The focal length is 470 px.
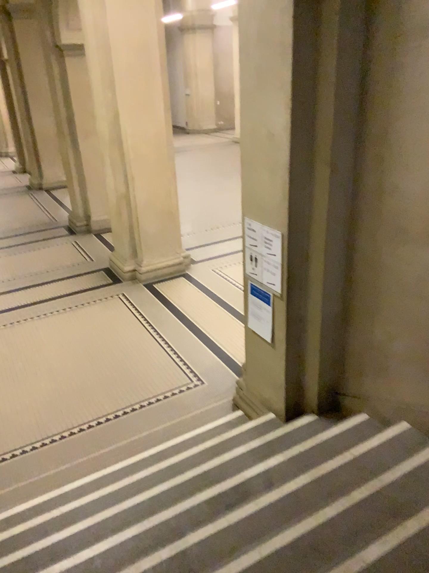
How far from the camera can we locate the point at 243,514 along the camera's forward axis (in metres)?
2.31

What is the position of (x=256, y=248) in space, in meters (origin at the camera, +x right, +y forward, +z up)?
(0.30, 3.25, 0.22)

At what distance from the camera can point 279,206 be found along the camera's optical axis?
2.93 m

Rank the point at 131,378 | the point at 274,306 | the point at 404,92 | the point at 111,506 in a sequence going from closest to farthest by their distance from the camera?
1. the point at 404,92
2. the point at 111,506
3. the point at 274,306
4. the point at 131,378

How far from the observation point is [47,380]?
472cm

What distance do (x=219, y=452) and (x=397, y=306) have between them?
5.10 ft

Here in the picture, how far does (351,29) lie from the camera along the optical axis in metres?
2.40

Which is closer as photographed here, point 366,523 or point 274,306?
point 366,523

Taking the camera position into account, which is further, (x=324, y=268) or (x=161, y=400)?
(x=161, y=400)

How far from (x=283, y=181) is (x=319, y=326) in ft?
3.26

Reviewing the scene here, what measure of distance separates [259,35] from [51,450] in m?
3.43

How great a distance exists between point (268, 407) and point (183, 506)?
1.28 m

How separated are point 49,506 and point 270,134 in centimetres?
272

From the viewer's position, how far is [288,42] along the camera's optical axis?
252 centimetres

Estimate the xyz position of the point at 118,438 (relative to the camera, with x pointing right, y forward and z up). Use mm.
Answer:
(-801, 3969, -1332)

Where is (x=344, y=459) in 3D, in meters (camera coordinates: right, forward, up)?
(0.73, 2.63, -0.99)

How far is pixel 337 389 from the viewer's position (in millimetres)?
3367

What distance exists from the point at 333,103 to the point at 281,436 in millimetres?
2175

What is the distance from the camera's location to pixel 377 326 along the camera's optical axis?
289 cm

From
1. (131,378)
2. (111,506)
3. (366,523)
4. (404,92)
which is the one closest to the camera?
(366,523)

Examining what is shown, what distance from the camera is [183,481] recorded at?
2928 mm

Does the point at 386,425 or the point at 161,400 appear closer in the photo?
the point at 386,425

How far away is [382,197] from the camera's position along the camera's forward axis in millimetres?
2617
